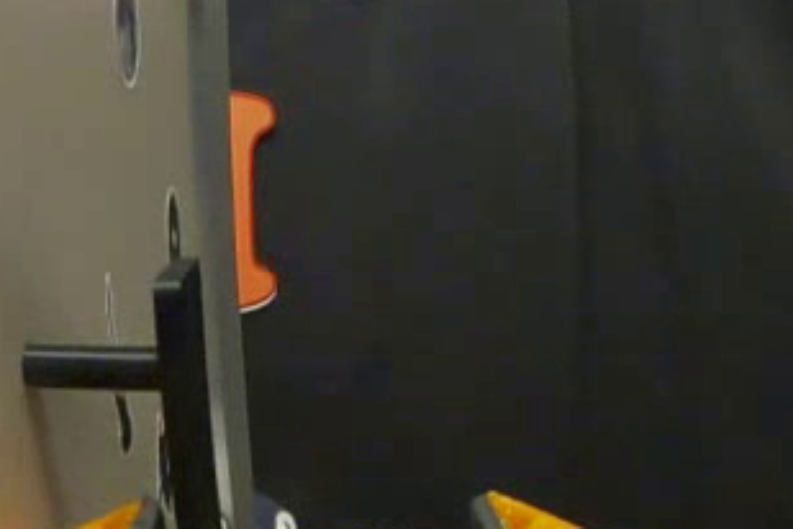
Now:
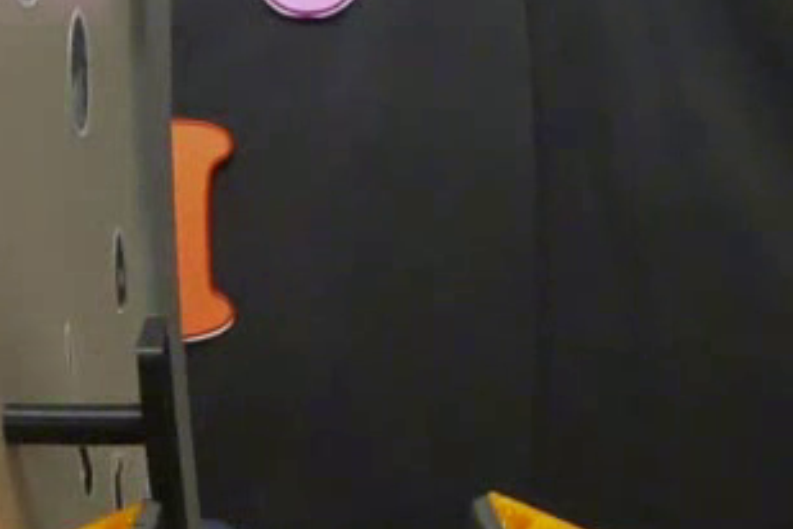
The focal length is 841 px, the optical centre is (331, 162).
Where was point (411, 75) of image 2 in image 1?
[454, 49]
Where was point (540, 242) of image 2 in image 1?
[581, 217]
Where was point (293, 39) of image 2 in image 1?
[335, 11]
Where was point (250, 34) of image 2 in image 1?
[292, 6]
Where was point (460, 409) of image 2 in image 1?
[502, 384]
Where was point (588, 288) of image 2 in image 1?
[630, 263]
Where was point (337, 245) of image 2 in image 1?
[380, 219]
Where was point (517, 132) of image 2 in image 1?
[558, 106]
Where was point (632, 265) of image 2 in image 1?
[674, 240]
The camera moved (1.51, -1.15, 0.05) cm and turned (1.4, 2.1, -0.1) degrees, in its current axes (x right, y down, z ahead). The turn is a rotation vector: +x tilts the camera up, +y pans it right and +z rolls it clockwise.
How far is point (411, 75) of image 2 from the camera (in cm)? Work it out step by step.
Match in image 1: (454, 49)
Lens distortion: too large to triangulate
Estimated depth: about 111.5 cm
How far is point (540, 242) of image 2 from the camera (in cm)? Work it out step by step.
Match in image 1: (581, 217)
Lens distortion: too large to triangulate
Estimated depth: about 118.9 cm
